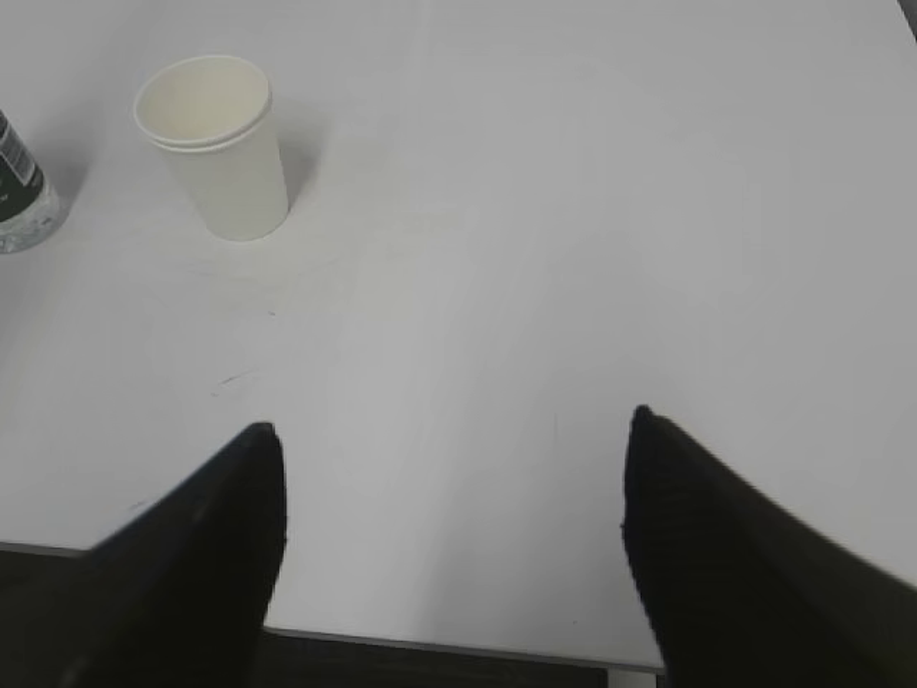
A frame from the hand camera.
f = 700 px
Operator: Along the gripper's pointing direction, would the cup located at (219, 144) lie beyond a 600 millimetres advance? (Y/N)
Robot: N
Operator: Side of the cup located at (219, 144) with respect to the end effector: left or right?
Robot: left
